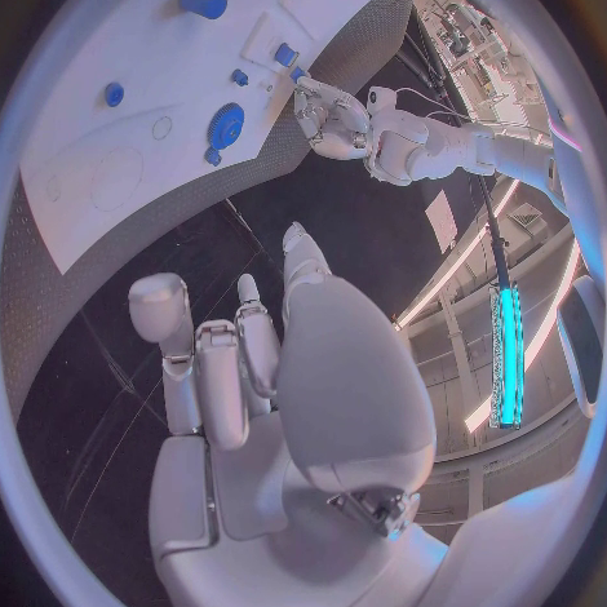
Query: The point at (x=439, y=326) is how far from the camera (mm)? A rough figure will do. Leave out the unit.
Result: 2329
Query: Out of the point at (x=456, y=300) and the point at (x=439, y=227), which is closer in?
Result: point at (x=439, y=227)
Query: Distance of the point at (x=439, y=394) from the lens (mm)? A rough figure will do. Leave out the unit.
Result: 2155
